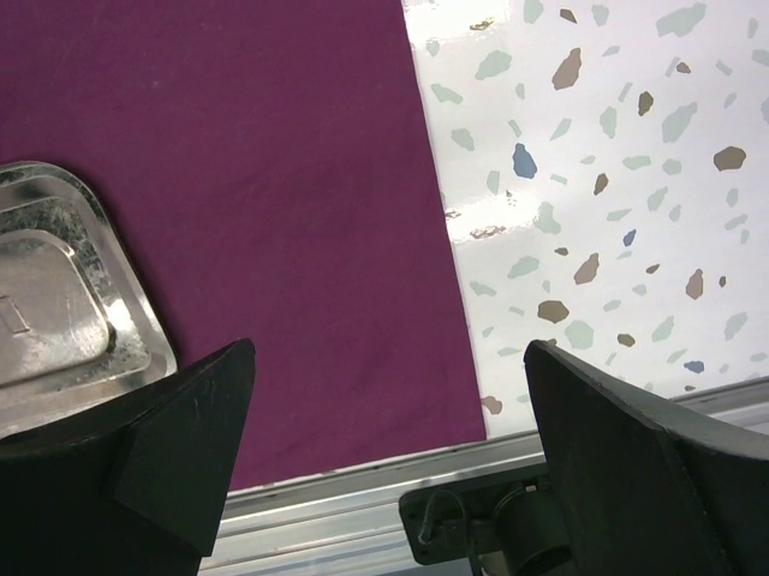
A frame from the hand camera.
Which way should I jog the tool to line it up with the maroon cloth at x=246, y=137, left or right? left
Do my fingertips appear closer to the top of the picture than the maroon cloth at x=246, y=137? no
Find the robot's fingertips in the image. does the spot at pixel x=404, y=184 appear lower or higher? higher
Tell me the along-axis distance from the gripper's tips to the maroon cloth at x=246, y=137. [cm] approximately 15.3 cm
